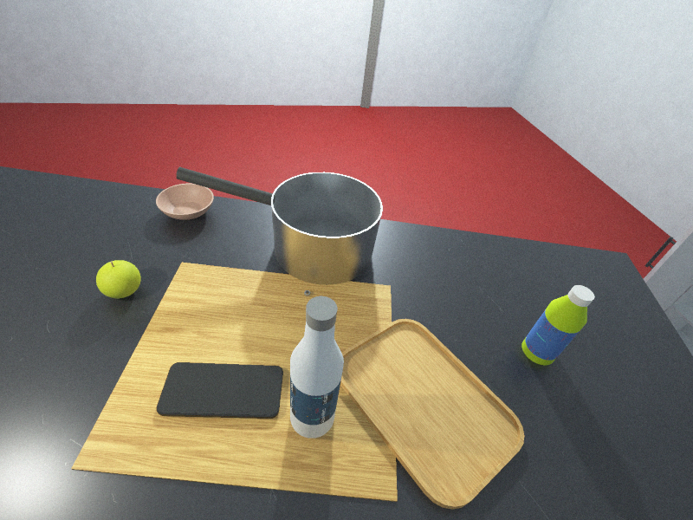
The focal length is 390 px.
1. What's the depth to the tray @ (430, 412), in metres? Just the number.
0.549
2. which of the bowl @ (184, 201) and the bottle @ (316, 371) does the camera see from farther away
bowl
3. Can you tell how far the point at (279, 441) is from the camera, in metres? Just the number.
0.502
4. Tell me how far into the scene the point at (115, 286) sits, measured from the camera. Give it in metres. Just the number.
0.609
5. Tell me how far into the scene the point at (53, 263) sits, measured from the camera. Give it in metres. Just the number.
0.684
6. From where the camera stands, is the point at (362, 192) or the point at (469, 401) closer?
point at (469, 401)
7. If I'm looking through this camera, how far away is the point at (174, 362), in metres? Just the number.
0.568
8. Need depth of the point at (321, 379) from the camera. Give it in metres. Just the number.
0.412
